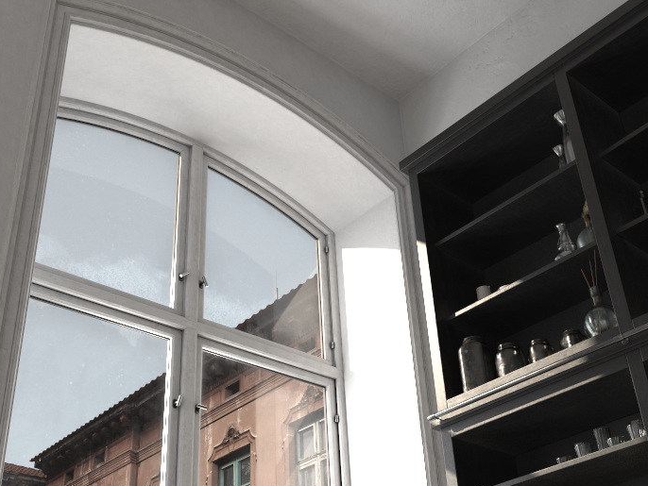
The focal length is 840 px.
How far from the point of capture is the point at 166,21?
144 inches

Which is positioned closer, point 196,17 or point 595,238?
point 595,238

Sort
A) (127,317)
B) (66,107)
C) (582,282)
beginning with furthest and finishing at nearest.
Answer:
(66,107) → (127,317) → (582,282)

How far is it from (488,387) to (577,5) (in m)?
1.96

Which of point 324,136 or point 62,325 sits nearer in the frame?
point 62,325

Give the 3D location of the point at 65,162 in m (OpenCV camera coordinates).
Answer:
(-1.12, -0.35, 3.64)

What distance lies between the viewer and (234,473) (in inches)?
137

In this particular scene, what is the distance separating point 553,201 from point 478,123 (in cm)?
48

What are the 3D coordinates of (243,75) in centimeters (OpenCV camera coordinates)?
(-37, -77, 389)

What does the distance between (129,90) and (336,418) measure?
1804 millimetres

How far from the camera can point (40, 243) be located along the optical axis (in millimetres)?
3365

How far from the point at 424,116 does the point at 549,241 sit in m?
1.28

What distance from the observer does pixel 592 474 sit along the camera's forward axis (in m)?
2.83

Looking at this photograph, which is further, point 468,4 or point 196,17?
point 468,4

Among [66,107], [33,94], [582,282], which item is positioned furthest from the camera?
[66,107]

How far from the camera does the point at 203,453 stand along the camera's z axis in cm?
342

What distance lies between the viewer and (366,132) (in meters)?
4.41

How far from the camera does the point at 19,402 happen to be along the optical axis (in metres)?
2.99

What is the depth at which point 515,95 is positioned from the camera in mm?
3481

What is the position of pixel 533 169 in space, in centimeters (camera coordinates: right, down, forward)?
(94, -33, 378)

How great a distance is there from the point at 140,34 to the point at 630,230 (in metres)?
2.11

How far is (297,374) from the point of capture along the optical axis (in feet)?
13.0

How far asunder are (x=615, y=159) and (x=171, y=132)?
2.07m
